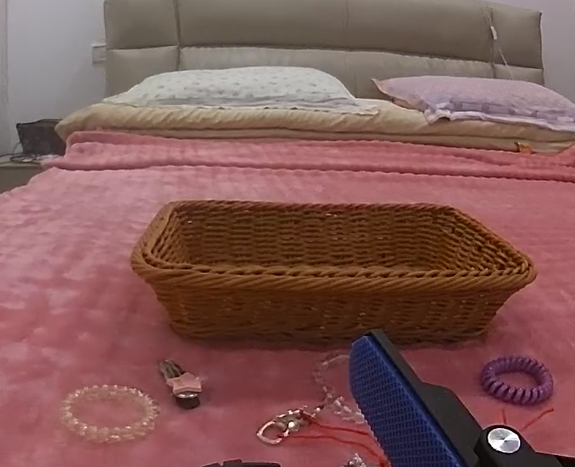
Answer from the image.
When you look at this photo, can you tell me which of the two, the point at (387, 296) or the point at (51, 375), is positioned farther away from the camera that took it? the point at (387, 296)
I need to know: is the point at (254, 334) over 0.7 m from the camera? Return a boolean. false
Next: the point at (60, 90) or the point at (369, 113), which is closer to the camera? the point at (369, 113)
